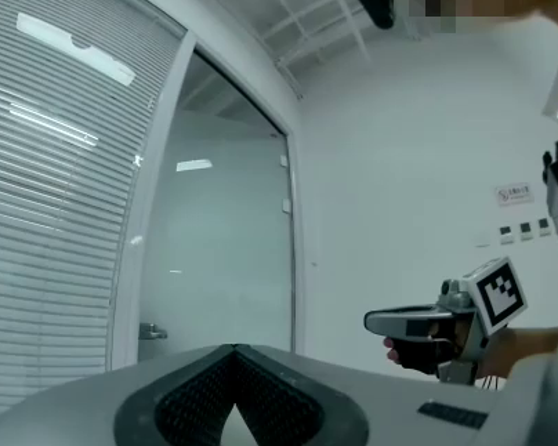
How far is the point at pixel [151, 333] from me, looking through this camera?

43.4 cm.

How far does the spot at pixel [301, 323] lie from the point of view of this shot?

109.7 cm.

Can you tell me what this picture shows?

It shows a white room with a glass door and window blinds on the left, a hand holding a gripper device with a black-and-white square marker on the right, and black gripper fingers at the bottom edge.

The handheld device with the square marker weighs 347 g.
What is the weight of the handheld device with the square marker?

347 g

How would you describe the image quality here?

The image is somewhat soft and low in detail, with a cool bluish-green tint.

